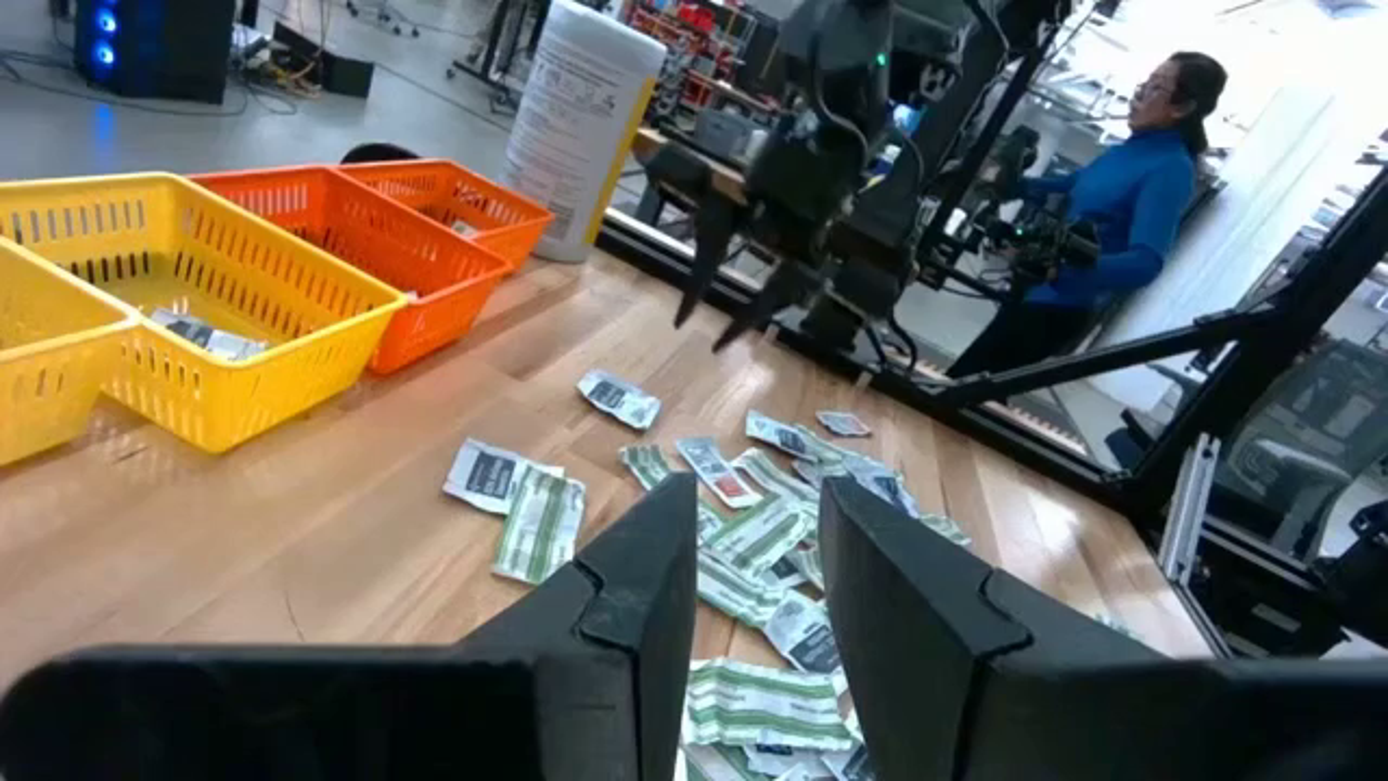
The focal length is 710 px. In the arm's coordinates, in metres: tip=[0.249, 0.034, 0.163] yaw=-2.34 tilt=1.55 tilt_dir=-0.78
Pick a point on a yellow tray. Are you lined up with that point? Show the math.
Yellow tray: at (161, 241)
Going straight down, the gripper lands: below the picture
Offset right in the picture ≈ -0.274 m
Offset up in the picture ≈ 0.280 m
Picture right, in the arm's axes = (cos(yaw), sin(yaw)) = (cos(-2.34), sin(-2.34)) = (-0.696, -0.718)
Picture up, in the arm's axes = (-sin(yaw), cos(yaw)) = (0.718, -0.696)
Move = offset right × picture right + offset up × picture up = -0.274 × (-0.696, -0.718) + 0.280 × (0.718, -0.696) = (0.392, 0.002) m
New position = tip + move = (0.249, 0.034) + (0.392, 0.002) = (0.641, 0.036) m
Length of the move = √(0.392² + 0.002²) = 0.392 m
Lined up (within 0.02 m)? 0.392 ≥ 0.02, so no
